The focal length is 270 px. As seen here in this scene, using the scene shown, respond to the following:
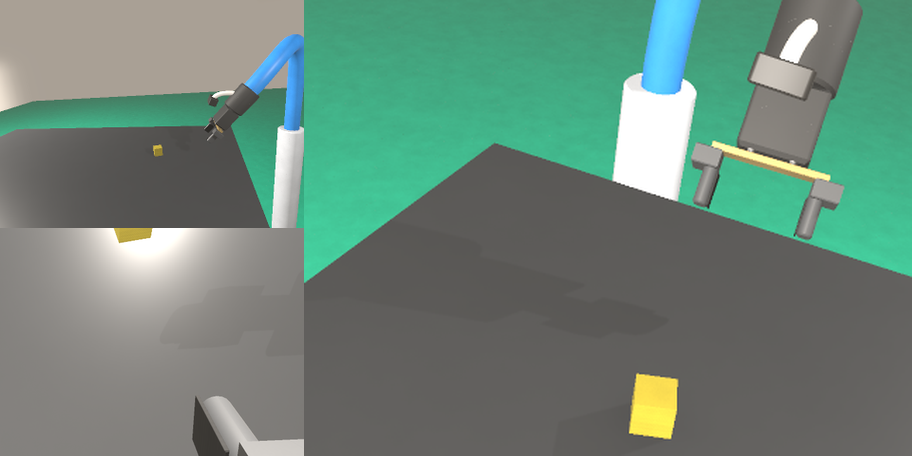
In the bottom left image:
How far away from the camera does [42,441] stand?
0.16 meters

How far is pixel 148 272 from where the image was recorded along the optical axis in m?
0.21

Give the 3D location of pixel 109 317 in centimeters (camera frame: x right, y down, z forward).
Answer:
(-3.1, -1.8, 19.4)

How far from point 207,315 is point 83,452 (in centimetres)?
12.8

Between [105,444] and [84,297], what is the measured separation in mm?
103

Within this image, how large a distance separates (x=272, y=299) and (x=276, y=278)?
2.2cm

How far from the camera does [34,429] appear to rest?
0.16m

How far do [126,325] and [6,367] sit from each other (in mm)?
83

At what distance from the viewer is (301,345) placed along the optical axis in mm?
207

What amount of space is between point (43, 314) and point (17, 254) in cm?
5.8

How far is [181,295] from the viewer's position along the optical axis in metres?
0.21

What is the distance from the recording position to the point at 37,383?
0.553 feet

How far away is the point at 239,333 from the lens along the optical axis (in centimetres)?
20.4

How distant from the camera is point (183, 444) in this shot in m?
0.17

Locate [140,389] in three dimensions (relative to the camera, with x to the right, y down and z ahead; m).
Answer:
(-0.008, 0.031, 0.176)

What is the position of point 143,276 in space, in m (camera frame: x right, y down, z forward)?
(-0.007, -0.052, 0.213)

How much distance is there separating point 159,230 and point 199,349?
11.3 centimetres

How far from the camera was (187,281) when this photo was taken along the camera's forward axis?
0.22 m
